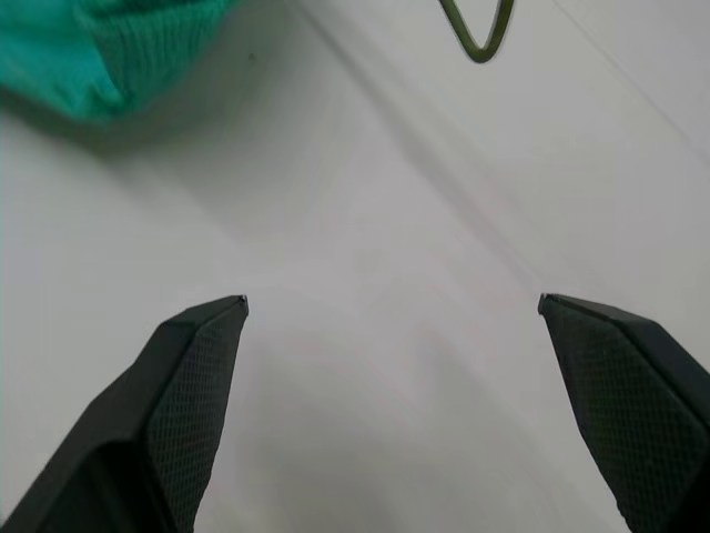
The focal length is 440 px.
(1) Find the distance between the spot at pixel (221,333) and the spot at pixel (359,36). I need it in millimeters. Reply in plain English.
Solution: The spot at pixel (359,36) lies at a distance from the spot at pixel (221,333) of about 199 mm.
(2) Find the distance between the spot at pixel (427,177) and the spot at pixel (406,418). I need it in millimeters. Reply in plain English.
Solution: The spot at pixel (406,418) lies at a distance from the spot at pixel (427,177) of about 119 mm.
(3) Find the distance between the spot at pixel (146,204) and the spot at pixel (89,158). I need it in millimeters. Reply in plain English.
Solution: The spot at pixel (89,158) lies at a distance from the spot at pixel (146,204) of about 25 mm.
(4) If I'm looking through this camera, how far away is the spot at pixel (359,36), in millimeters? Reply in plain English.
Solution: Along the camera's viewing axis, the spot at pixel (359,36) is 228 mm out.
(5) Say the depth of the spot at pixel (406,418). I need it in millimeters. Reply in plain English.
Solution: By my estimate, the spot at pixel (406,418) is 133 mm from the camera.
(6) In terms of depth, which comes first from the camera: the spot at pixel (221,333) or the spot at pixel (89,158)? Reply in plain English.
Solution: Of the spot at pixel (221,333) and the spot at pixel (89,158), the one in front from the camera's view is the spot at pixel (221,333).
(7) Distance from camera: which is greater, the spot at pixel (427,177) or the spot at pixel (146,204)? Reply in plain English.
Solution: Of the pair the spot at pixel (427,177) and the spot at pixel (146,204), the one farther out is the spot at pixel (427,177).
